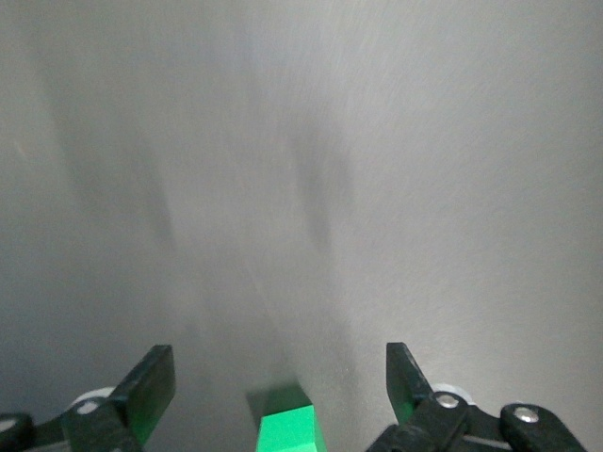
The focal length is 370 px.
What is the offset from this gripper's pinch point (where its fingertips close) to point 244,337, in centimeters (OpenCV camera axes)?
(-2.7, 0.5, 6.5)

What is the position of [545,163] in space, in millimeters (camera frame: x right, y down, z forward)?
(139, -38, 208)

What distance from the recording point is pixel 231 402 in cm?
23.6

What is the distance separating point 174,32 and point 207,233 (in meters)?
0.115

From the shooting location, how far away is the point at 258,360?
9.09 inches

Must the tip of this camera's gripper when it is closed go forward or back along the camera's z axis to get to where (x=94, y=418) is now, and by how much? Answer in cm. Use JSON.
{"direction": "back", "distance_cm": 6.5}

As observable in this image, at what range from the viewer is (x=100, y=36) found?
0.668 ft

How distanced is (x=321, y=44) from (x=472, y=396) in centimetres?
23.3

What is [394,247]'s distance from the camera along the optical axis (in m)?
0.218

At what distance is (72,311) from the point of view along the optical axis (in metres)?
0.229

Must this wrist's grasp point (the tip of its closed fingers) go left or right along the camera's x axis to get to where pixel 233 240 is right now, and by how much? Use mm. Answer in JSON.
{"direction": "left", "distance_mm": 32}

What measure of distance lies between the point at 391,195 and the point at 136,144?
0.152 m

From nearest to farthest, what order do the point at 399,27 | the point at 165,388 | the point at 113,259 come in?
the point at 165,388 < the point at 399,27 < the point at 113,259

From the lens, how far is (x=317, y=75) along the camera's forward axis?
204mm

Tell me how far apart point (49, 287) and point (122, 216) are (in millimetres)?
68

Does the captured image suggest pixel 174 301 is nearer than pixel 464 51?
No

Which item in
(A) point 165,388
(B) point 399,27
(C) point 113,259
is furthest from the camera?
(C) point 113,259

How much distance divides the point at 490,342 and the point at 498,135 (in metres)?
0.125

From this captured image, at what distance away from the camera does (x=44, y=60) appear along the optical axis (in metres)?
0.206

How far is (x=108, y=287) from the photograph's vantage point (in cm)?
22.6

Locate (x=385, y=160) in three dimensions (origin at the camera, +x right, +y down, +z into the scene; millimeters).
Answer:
(47, -40, 210)

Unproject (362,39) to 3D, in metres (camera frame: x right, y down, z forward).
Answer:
(0.032, -0.106, 0.201)

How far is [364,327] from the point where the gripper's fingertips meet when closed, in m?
0.078

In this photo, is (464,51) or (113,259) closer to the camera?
(464,51)

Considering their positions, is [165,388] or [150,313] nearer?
[165,388]

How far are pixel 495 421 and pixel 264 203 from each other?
154 mm

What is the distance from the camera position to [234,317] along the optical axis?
22.7 centimetres
